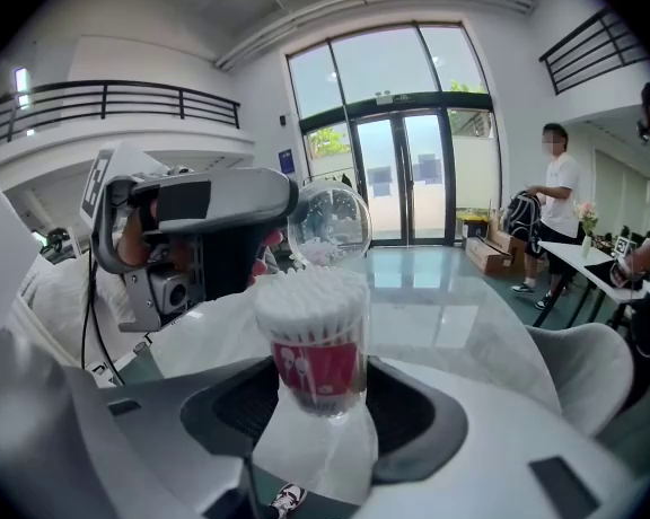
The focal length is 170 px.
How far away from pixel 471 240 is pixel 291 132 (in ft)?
11.381

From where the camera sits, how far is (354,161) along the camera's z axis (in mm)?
2782

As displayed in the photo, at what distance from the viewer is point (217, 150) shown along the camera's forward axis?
2.358 metres

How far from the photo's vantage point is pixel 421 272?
2.038 meters

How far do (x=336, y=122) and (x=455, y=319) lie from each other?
3433 mm

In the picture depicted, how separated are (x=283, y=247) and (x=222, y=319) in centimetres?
309.4

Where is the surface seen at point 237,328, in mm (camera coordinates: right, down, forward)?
(-279, 217, 479)

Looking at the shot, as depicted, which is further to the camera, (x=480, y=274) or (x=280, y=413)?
(x=480, y=274)

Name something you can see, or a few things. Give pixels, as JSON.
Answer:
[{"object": "clear round lid", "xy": [331, 222]}, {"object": "cotton swab container", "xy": [312, 349]}]

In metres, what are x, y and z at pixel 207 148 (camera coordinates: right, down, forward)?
(-1.865, -1.821, 2.180)

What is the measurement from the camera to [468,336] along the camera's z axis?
11.62 inches

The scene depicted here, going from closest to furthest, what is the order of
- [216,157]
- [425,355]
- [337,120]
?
[425,355], [337,120], [216,157]

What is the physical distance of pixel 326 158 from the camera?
9.717ft

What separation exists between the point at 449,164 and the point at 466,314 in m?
3.024

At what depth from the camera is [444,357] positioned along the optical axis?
0.886 feet

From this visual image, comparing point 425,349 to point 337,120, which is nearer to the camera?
point 425,349

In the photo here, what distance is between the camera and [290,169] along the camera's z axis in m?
2.981

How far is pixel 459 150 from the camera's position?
6.971 ft
